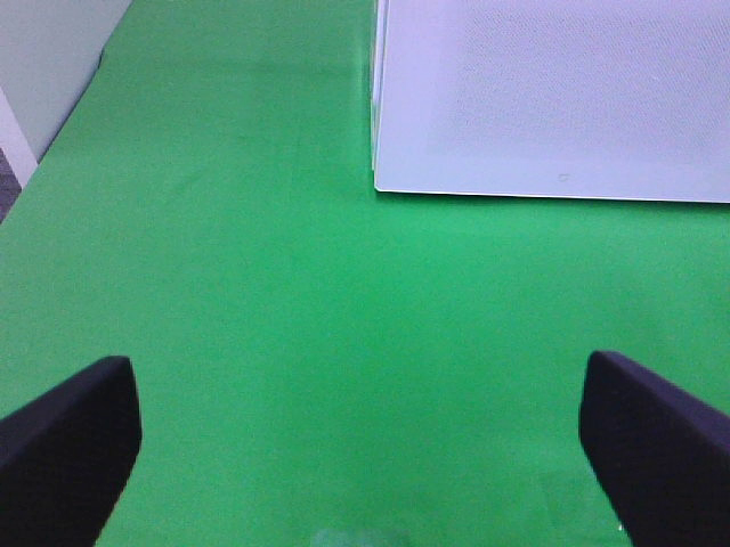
pixel of the green counter:
column 228, row 285
the spot at column 508, row 393 to the spot at column 460, row 380 straight line (centimetres):
3.3
the spot at column 55, row 263 depth (centimetres):
46.3
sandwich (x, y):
can't see any sandwich
